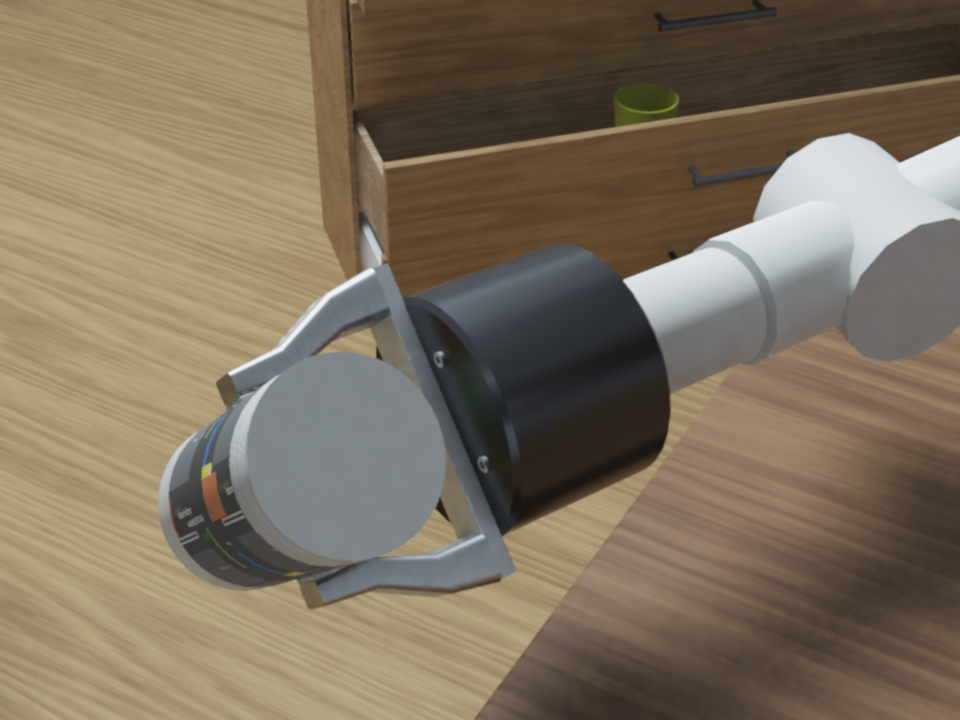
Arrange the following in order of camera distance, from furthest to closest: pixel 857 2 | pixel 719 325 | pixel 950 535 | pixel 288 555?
pixel 857 2, pixel 950 535, pixel 719 325, pixel 288 555

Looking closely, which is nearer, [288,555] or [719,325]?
[288,555]

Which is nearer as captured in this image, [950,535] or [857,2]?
[950,535]

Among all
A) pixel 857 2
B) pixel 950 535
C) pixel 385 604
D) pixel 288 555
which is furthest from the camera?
pixel 857 2

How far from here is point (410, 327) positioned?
43.9cm

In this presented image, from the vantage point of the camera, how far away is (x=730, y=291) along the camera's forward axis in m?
0.48

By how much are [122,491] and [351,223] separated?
0.42 metres

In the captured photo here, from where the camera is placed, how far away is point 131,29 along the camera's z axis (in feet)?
7.89

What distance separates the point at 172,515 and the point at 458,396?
90 mm

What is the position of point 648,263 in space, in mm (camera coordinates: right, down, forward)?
(202, -116, 1725)

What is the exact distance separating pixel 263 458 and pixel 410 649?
1002 millimetres

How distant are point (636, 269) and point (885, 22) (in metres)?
0.43

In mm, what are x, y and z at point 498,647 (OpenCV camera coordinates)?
(17, 265, 1323)

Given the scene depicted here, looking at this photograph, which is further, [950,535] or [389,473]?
[950,535]

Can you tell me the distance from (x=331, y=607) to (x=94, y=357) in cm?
50.0

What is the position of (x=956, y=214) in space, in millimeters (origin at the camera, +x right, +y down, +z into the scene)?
(167, -51, 505)

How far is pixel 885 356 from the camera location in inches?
20.73

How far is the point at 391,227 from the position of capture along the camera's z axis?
5.074ft

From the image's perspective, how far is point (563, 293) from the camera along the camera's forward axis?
1.429 feet

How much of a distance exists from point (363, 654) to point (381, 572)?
924 millimetres

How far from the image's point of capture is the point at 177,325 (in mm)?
1727

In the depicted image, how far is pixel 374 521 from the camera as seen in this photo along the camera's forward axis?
357mm

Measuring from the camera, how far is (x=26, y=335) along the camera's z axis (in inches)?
67.34
